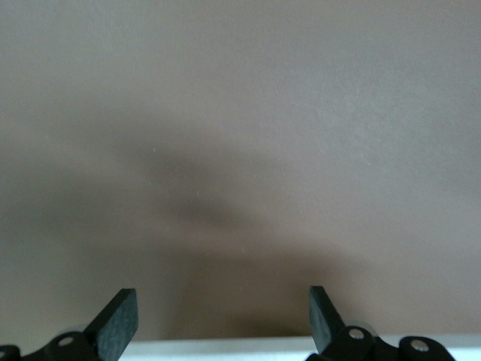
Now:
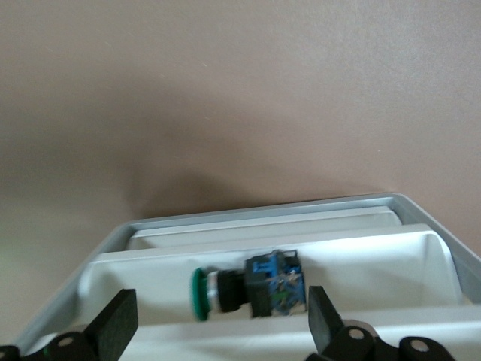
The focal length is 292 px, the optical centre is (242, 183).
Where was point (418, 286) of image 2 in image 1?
out of view
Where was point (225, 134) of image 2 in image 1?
[254, 303]
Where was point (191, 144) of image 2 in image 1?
[224, 307]
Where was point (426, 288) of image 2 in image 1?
out of view
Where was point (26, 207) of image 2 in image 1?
hidden
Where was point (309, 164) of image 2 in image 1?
hidden
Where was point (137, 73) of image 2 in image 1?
[187, 251]
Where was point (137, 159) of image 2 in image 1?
[176, 314]
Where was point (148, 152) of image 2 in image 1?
[187, 310]
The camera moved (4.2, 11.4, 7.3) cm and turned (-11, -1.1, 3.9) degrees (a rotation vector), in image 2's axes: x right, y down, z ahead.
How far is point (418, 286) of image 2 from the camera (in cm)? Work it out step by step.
In image 1: out of view, so can't triangulate
Estimated depth ≈ 19.9 cm
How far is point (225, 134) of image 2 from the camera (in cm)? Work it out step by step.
In image 1: (254, 303)
Lens distortion: small
Without the rotation = (254, 303) rotated by (11, 1.1, -3.9) degrees = (265, 241)
Shift in y = 241 − 134 = 107 px
Pixels from centre = 241 − 183 = 58 px
Depth = (focal length × move down − pixels from centre × move ahead) / shift = (292 × 11.4 − 58 × 7.3) / 107 = (3328.8 − 423.4) / 107 = 2905.4 / 107 = 27.2 cm
